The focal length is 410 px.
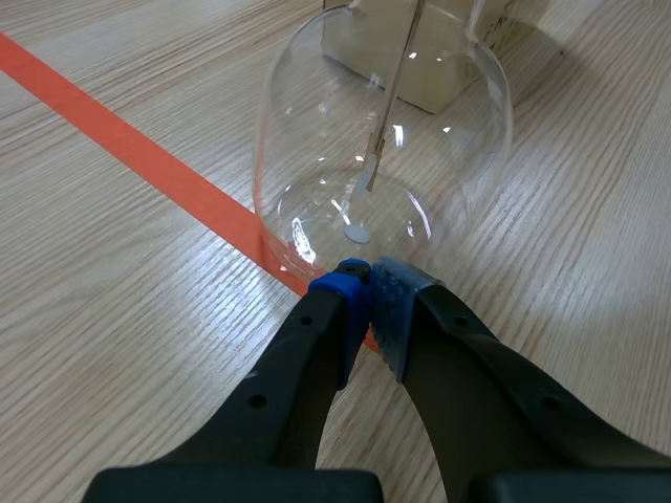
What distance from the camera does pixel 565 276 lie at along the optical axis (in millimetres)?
201

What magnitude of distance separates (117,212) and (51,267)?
0.036 m

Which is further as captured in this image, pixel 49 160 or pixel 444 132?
pixel 444 132

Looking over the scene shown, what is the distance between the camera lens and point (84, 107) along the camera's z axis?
220 mm

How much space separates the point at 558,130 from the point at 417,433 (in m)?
0.219

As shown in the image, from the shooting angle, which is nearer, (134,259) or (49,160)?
(134,259)

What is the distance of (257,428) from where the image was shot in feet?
0.204

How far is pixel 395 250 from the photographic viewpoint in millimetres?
188

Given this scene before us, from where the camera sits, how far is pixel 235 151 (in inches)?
8.54

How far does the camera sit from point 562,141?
26.0cm

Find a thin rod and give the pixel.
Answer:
(390,100)

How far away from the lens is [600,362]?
0.582 feet

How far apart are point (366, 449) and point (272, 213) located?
0.109 metres

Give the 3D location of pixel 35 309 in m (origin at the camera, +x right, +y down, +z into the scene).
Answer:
(-0.117, 0.019, 0.157)

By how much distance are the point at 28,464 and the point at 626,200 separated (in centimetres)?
30.4

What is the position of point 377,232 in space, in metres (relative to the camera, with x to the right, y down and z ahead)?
(0.018, -0.013, 0.192)

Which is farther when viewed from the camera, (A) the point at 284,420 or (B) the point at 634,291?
(B) the point at 634,291

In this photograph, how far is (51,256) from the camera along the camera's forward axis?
0.559 ft
